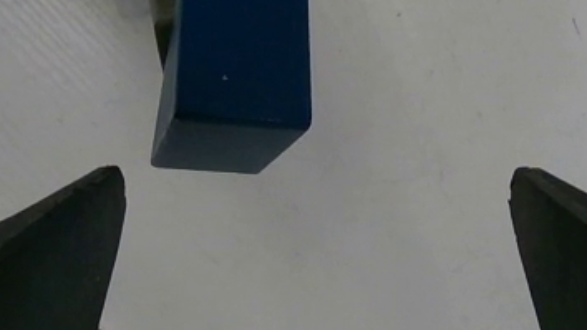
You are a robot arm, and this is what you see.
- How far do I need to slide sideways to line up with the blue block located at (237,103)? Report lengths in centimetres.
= left by 1.8
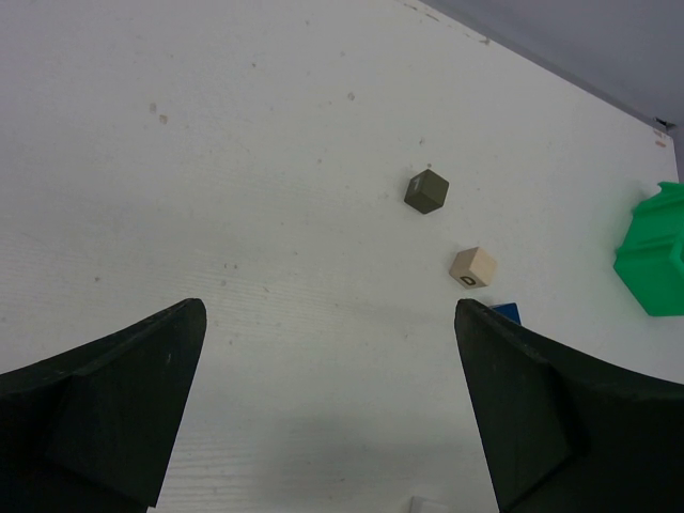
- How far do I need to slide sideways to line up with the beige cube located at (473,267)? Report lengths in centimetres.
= right by 13.4
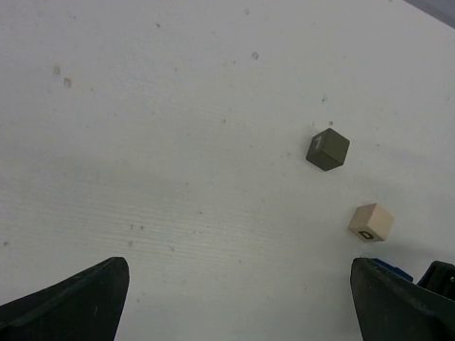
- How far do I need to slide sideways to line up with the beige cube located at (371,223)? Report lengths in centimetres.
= right by 12.9
